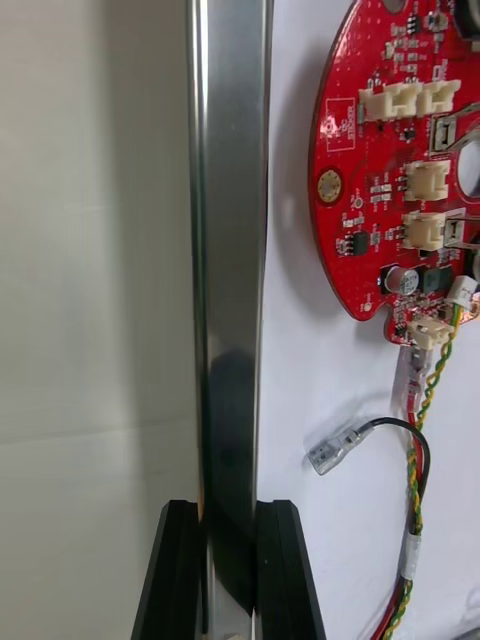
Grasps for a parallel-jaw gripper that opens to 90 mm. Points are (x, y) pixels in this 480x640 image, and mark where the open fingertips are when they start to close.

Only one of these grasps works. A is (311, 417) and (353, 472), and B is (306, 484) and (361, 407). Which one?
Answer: A

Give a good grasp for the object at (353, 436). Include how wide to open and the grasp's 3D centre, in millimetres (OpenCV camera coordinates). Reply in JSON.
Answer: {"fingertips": [[326, 418], [352, 465]], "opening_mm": 28, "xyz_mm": [41, 47, 150]}

